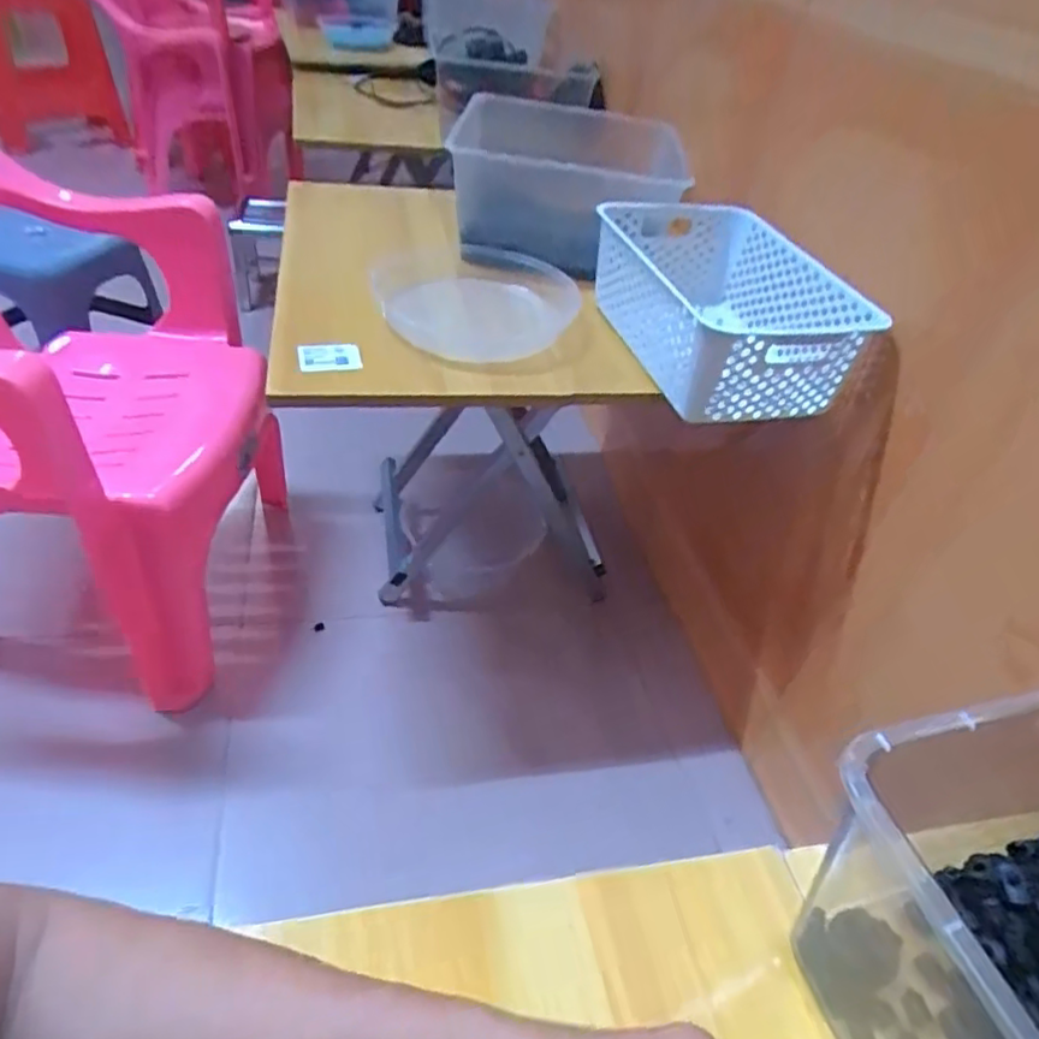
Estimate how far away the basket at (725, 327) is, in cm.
81.0
